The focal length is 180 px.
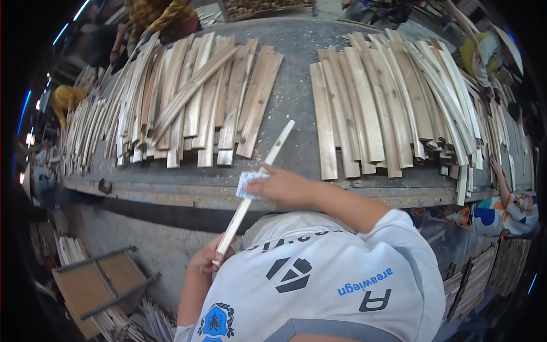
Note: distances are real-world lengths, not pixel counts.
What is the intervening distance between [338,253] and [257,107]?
1.664 feet

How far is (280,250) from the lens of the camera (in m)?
0.25

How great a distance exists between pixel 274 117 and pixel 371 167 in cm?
36.1

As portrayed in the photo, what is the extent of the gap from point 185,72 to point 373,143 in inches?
26.18

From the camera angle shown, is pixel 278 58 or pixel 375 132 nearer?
pixel 375 132

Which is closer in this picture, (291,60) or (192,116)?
(192,116)

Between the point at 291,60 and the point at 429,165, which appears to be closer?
the point at 429,165

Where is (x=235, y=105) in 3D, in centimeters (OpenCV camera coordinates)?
(-15.8, -25.3, 53.3)

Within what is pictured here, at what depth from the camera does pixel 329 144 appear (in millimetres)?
528

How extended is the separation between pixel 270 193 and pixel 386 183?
42.6 cm

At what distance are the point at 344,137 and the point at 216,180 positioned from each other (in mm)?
445

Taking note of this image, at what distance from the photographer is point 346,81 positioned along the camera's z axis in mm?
510

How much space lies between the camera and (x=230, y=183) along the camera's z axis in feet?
1.84

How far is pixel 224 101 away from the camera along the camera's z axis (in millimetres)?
520

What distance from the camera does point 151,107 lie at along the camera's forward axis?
36.8cm

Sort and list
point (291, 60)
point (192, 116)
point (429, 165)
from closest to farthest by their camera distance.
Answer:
point (192, 116) → point (429, 165) → point (291, 60)

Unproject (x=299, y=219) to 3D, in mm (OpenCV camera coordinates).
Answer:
(41, 93, 420)

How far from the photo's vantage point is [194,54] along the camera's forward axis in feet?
1.47

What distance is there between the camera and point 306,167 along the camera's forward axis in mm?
558

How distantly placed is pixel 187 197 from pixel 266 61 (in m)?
0.60

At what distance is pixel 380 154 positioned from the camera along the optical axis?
468mm

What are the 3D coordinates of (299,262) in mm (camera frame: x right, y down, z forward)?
(22, 110, 216)

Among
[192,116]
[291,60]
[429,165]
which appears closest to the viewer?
[192,116]
